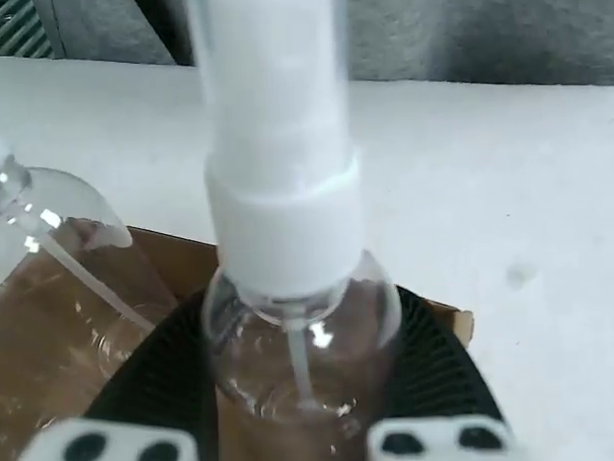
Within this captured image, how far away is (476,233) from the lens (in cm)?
20.5

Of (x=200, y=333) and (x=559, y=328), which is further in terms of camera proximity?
(x=559, y=328)

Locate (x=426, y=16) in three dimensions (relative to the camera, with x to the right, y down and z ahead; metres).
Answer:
(0.060, -0.107, 0.231)

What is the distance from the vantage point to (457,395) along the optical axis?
88 mm

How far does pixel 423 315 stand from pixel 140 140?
199 millimetres

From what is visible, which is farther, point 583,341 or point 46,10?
point 46,10

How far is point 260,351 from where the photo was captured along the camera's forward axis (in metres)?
0.100

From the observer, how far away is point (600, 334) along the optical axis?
0.176 meters

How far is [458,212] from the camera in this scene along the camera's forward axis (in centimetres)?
21.3

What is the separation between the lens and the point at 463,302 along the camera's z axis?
18.8 cm

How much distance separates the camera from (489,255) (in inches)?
7.81

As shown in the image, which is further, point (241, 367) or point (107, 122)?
point (107, 122)

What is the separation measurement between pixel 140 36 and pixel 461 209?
233mm

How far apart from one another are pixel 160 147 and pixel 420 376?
202 mm

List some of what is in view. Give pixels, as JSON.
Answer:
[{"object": "bottle", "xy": [302, 320]}]

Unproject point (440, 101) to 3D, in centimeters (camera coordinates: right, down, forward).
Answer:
(7.4, -7.1, 25.4)

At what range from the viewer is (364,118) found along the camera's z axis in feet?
0.827

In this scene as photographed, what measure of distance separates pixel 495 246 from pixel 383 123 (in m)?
0.091
